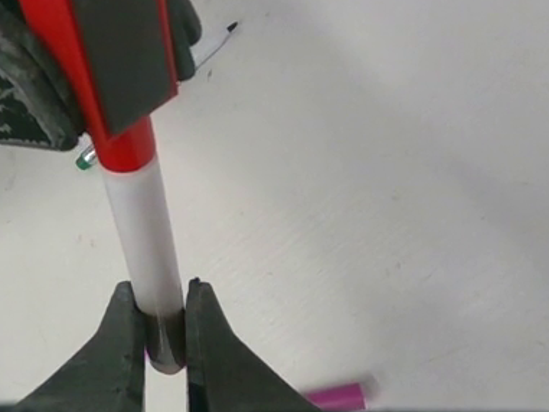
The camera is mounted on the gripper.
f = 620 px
Operator: The surface at column 428, row 0 is less than 60cm from camera, true? Yes or no?
Robot: Yes
Operator: nearer the camera? the surface at column 141, row 275 or the surface at column 327, row 396
Answer in a sentence.
Robot: Comparing the surface at column 141, row 275 and the surface at column 327, row 396, the smaller distance from the camera belongs to the surface at column 141, row 275.
Operator: The surface at column 51, row 156 to the surface at column 320, row 200, how far? Answer in a sentence.
Robot: The estimated distance from the surface at column 320, row 200 to the surface at column 51, row 156 is 19.6cm.
Operator: Of the surface at column 51, row 156 and the surface at column 319, row 56, which lies nearer to the camera? Answer in a sentence.
Robot: Comparing the surface at column 51, row 156 with the surface at column 319, row 56, the nearer to the camera is the surface at column 319, row 56.
Operator: Where along the depth axis is the surface at column 320, row 200, counting from the camera? Answer in a sentence.
Robot: The camera sees the surface at column 320, row 200 at a depth of 33.8cm.
Operator: Find the distance between the surface at column 65, row 321 and the camera. Answer in a sentence.
Robot: The z-distance from the camera to the surface at column 65, row 321 is 38.6cm.
Operator: If you measured straight from the surface at column 428, row 0 to the surface at column 319, row 56 with a ruler, what would you get? Answer in a sentence.
Robot: The distance separating the surface at column 428, row 0 and the surface at column 319, row 56 is roughly 6.1cm.
